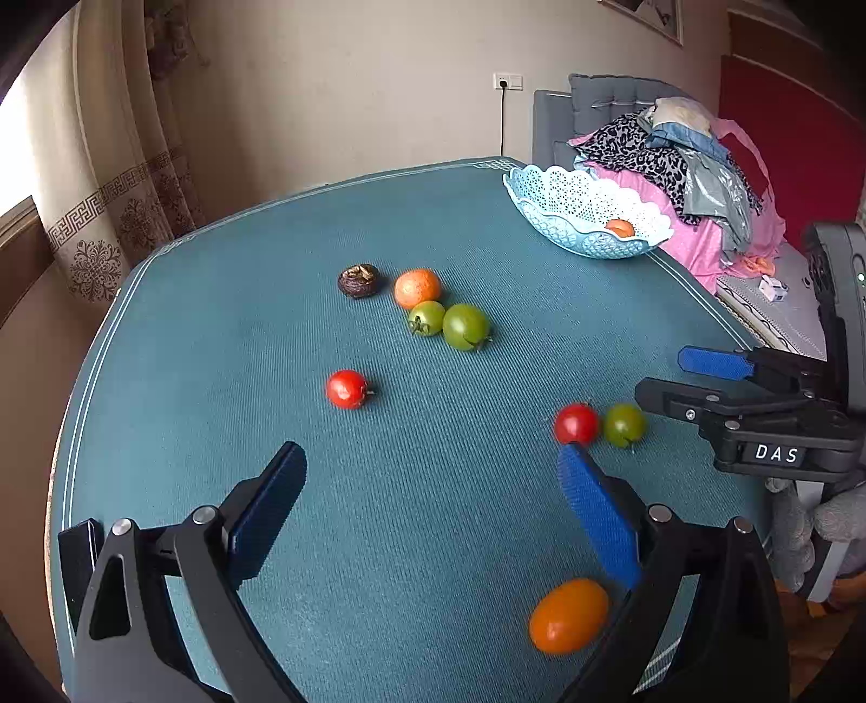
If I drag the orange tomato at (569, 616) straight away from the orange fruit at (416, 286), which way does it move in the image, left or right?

Right.

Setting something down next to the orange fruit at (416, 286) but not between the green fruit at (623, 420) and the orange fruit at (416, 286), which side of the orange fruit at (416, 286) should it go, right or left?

Left.

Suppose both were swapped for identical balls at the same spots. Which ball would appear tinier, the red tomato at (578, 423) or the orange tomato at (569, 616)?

The red tomato.

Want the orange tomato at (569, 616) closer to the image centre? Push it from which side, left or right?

Right.

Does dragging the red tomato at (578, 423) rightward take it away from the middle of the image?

Yes.

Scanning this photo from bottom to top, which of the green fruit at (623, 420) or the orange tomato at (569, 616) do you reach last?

The green fruit.

